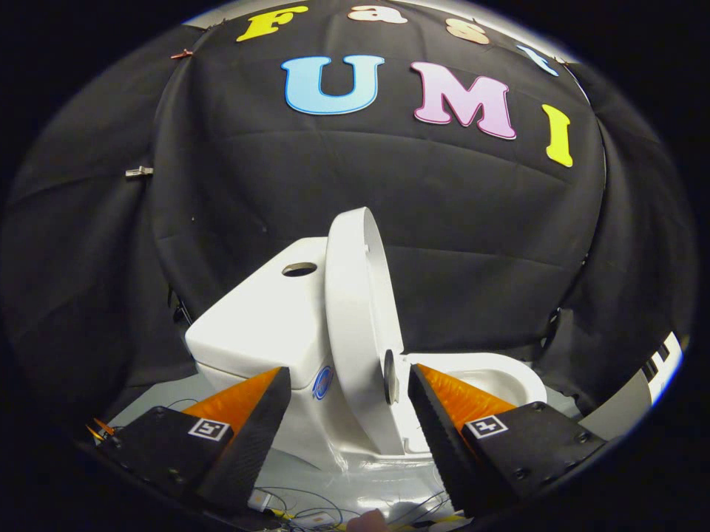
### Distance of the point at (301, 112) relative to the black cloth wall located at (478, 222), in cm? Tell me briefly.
The black cloth wall located at (478, 222) and the point at (301, 112) are 69.2 centimetres apart.

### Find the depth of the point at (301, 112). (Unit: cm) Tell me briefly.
Seen from the camera, the point at (301, 112) lies at a depth of 58.9 centimetres.

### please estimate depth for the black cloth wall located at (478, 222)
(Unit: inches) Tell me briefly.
Along the camera's viewing axis, the black cloth wall located at (478, 222) is 28.2 inches out.

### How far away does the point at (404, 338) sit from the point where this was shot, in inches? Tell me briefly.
The distance between the lens and the point at (404, 338) is 35.7 inches.

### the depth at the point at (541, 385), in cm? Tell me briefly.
The camera sees the point at (541, 385) at a depth of 40.1 centimetres.

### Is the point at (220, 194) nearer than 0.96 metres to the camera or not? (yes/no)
yes

